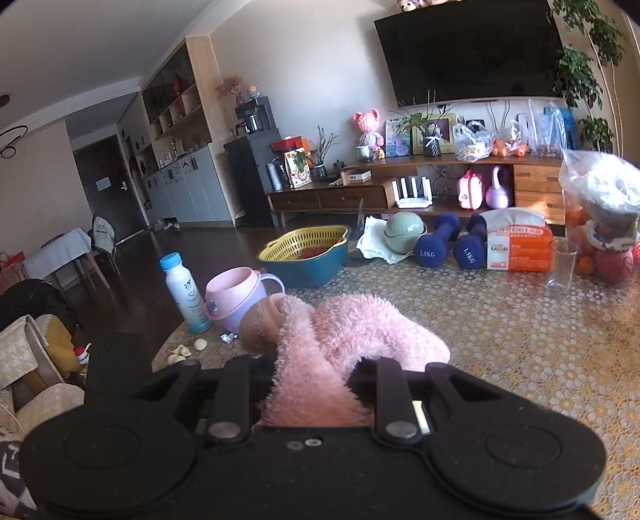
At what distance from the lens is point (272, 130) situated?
258.0cm

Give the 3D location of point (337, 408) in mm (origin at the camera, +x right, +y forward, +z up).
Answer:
(5, 83, -45)

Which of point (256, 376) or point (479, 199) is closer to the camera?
point (256, 376)

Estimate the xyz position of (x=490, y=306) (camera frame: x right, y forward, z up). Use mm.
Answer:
(258, 398, -68)

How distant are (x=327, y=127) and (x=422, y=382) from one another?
8.171 feet

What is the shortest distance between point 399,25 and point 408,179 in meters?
1.089

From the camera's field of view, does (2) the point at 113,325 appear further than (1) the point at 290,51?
No

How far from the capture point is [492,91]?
4.426ft

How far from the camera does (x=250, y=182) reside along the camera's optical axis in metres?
2.707

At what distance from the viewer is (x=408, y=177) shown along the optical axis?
190.5 centimetres

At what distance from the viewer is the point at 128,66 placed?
2.640 m

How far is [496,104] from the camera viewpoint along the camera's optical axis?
143.3cm

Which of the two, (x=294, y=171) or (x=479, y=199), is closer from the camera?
(x=479, y=199)

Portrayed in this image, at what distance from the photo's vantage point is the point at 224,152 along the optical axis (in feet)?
9.714

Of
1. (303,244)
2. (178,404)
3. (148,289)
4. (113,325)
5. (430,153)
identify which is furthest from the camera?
(148,289)

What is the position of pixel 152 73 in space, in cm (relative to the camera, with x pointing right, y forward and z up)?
(-226.5, 305.5, 260.1)

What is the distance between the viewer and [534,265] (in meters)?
0.427

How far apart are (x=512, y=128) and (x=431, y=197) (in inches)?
28.72

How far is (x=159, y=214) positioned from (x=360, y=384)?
17.107 feet

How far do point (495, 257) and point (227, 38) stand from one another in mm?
3277

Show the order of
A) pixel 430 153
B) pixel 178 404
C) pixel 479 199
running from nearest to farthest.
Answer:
pixel 178 404
pixel 479 199
pixel 430 153

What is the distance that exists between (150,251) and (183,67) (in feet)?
7.763

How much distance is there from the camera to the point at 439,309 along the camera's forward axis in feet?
1.410
